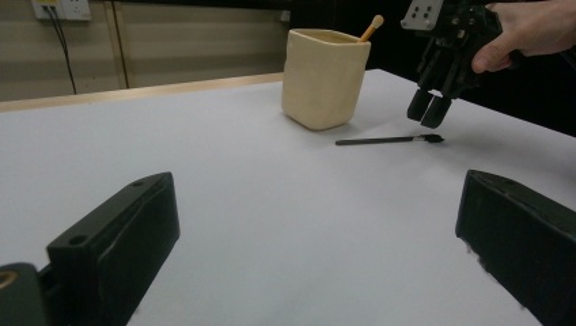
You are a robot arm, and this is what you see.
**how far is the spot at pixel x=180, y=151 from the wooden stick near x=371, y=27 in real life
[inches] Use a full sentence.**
The wooden stick near x=371, y=27 and the spot at pixel x=180, y=151 sit about 10 in from each other.

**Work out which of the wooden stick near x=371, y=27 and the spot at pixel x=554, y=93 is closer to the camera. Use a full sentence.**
Of the spot at pixel x=554, y=93 and the wooden stick near x=371, y=27, the one nearer the lens is the wooden stick near x=371, y=27.

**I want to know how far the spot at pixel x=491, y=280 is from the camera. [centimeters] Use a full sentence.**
The camera sees the spot at pixel x=491, y=280 at a depth of 21 cm.

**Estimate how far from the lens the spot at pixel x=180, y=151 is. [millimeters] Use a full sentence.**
In camera coordinates, the spot at pixel x=180, y=151 has a depth of 307 mm.

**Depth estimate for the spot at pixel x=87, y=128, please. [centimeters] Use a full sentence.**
In camera coordinates, the spot at pixel x=87, y=128 has a depth of 32 cm.

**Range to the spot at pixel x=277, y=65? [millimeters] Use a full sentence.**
Looking through the camera, the spot at pixel x=277, y=65 is about 1870 mm away.

